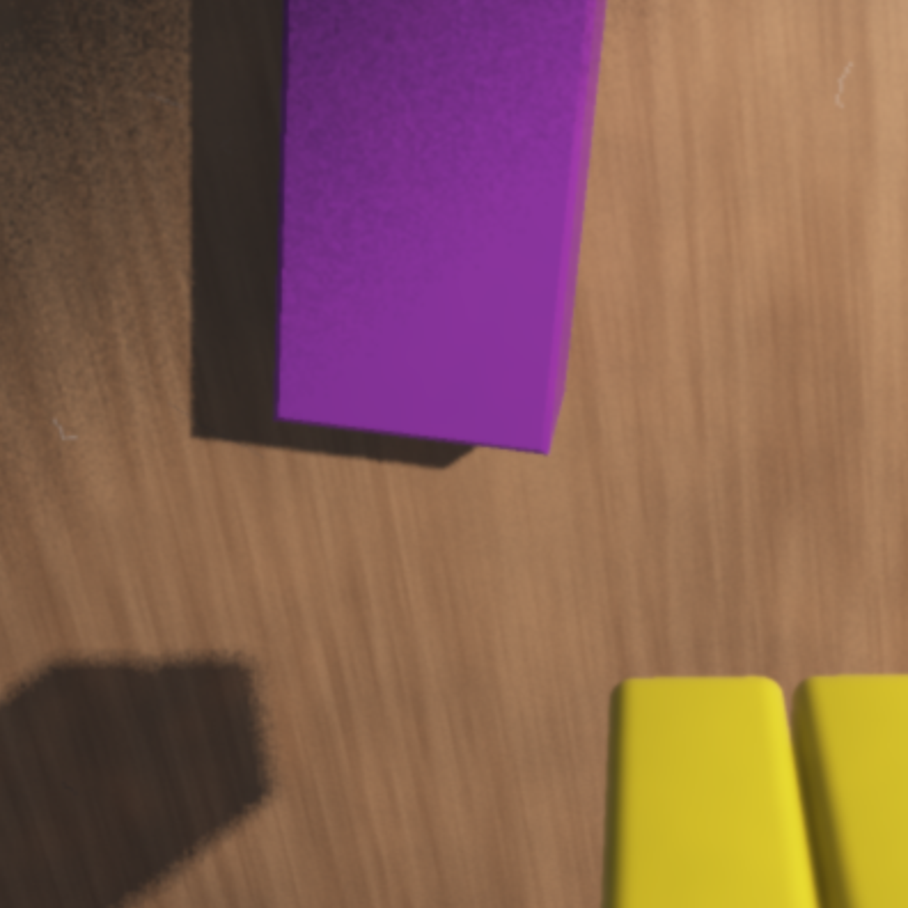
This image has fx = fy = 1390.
1. how far left right up down to get on the block
(in cm)
3.9 to the left, 2.8 up
2. how far left right up down to get on pixel x=576, y=191
(in cm)
2.0 to the left, 2.7 up
3. how far left right up down to get on pixel x=423, y=801
(in cm)
5.1 to the left, 9.1 down
